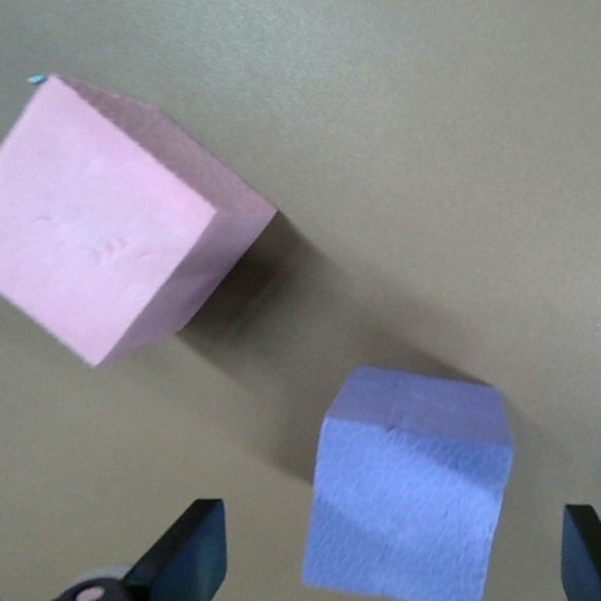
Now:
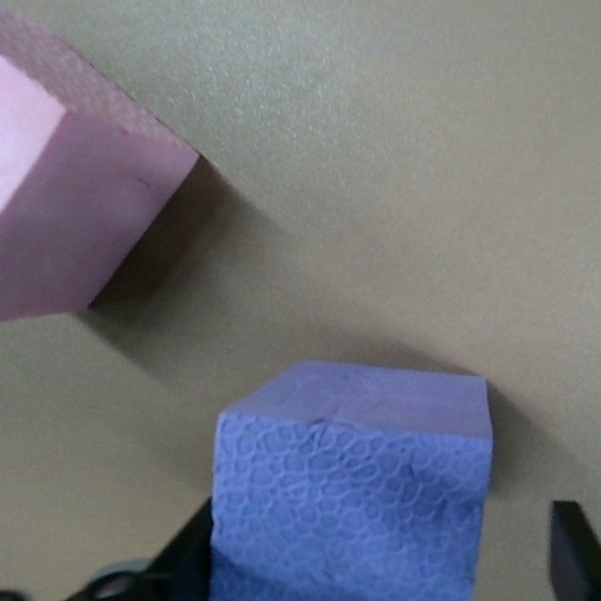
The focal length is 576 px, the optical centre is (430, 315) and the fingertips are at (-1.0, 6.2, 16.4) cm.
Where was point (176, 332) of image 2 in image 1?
[256, 346]
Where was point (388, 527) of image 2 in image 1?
[438, 502]
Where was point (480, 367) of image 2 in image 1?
[494, 378]
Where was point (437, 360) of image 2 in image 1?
[461, 371]
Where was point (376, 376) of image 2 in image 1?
[418, 384]
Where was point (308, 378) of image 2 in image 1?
[369, 385]
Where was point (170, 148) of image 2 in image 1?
[262, 211]
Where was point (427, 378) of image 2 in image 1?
[455, 387]
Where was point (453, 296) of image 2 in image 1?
[475, 324]
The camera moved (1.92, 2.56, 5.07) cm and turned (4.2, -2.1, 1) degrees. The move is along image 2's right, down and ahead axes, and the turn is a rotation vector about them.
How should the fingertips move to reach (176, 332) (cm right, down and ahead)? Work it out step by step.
Same point in image 1: (256, 346)
Lens distortion: small
Corrected for the turn = (256, 346) rotated by (-4.2, 2.1, -1) degrees = (279, 391)
Shift in x = 279 - 176 = 103 px
Pixels from centre = 279 - 430 = -151 px
Depth = (focal length · move right - pixels from centre · move ahead) / shift = (576 · 1.92 - (-151) · 5.07) / 103 = (1105.92 - (-765.57)) / 103 = 1871.49 / 103 = 18.2 cm
Right of the camera = (x - centre x) · depth / focal length = (176 - 430) · 18.2 / 576 = -8.0 cm
Down from the camera = (y - centre y) · depth / focal length = (332 - 315) · 18.2 / 576 = 0.5 cm
Offset = (right, down, depth) - fingertips = (-8.0, 0.5, 18.2) - (-1.0, 6.2, 16.4) = (-7.0, -5.7, 1.8) cm
If I closed now, would that point be between the fingertips? no
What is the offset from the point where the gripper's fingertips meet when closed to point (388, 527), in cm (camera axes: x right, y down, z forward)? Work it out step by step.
Same point in image 1: (438, 502)
Lens distortion: small
Corrected for the turn = (438, 502) rotated by (-4.2, 2.1, -1) degrees = (463, 550)
Shift in x = 463 - 388 = 75 px
Pixels from centre = 463 - 430 = 33 px
Depth = (focal length · move right - pixels from centre · move ahead) / shift = (576 · 1.92 - 33 · 5.07) / 75 = (1105.92 - 167.31) / 75 = 938.61 / 75 = 12.5 cm
Right of the camera = (x - centre x) · depth / focal length = (388 - 430) · 12.5 / 576 = -0.9 cm
Down from the camera = (y - centre y) · depth / focal length = (527 - 315) · 12.5 / 576 = 4.6 cm
Offset = (right, down, depth) - fingertips = (-0.9, 4.6, 12.5) - (-1.0, 6.2, 16.4) = (0.1, -1.6, -3.9) cm
If I closed now, would that point be between the fingertips? no
